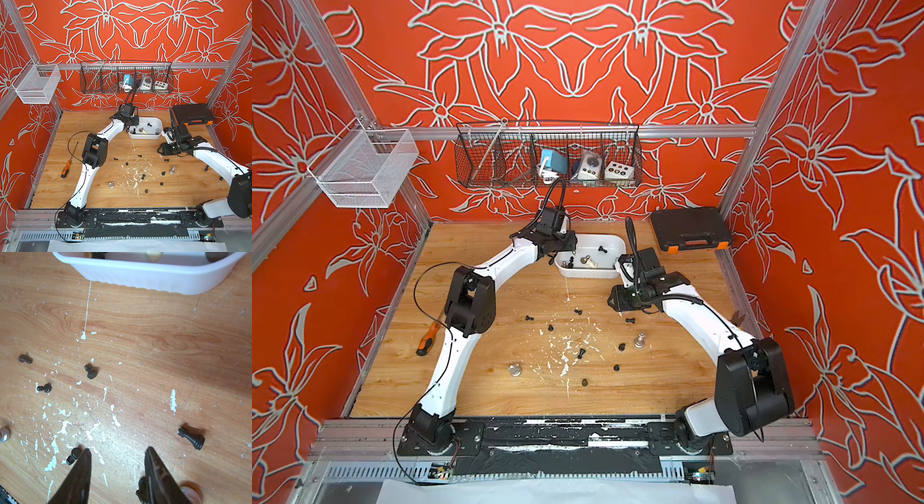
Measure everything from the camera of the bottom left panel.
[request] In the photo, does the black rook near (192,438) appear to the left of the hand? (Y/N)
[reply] N
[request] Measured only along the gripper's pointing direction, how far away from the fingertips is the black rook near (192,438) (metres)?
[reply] 0.060
